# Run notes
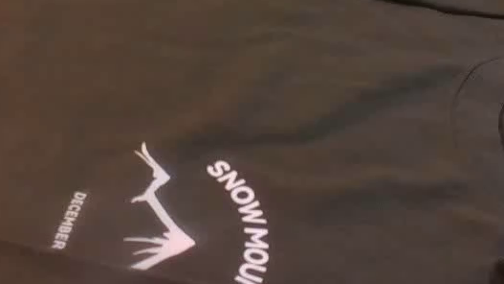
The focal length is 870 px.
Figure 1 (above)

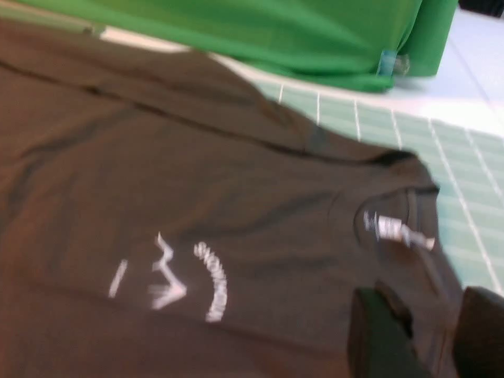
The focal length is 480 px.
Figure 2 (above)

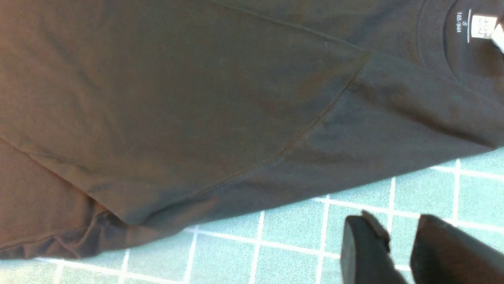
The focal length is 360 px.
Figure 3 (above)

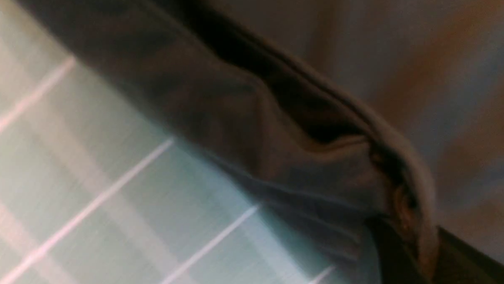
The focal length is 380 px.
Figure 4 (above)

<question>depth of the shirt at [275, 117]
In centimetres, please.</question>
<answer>15.7</answer>
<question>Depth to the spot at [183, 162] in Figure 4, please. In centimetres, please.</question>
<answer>16.4</answer>
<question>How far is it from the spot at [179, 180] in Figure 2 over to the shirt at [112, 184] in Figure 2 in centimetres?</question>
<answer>5.6</answer>
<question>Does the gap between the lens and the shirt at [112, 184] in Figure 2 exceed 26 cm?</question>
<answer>Yes.</answer>
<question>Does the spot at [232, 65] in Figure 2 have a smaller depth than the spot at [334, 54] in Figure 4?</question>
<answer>No.</answer>
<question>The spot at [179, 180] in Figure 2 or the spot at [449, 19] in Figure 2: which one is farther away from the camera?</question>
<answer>spot at [449, 19] in Figure 2</answer>
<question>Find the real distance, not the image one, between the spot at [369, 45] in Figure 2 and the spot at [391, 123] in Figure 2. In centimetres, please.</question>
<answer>12.0</answer>
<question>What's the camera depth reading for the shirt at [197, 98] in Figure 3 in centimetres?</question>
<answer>29.5</answer>
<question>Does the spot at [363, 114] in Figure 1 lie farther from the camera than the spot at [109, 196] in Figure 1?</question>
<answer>Yes.</answer>
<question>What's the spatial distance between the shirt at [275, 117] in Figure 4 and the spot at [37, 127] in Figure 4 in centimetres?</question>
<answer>9.6</answer>
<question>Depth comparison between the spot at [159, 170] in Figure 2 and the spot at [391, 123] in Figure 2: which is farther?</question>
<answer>spot at [391, 123] in Figure 2</answer>
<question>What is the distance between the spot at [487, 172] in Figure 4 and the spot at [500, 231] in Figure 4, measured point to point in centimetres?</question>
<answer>3.2</answer>
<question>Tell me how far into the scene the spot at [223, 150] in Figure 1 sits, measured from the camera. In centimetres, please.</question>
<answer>35.6</answer>
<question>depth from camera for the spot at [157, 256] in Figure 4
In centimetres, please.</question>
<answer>17.2</answer>
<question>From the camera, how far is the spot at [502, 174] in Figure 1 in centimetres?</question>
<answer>37.3</answer>
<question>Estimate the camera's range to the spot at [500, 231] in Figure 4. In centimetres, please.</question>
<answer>18.7</answer>
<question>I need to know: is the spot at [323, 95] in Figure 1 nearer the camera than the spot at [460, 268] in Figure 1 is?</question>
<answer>No.</answer>
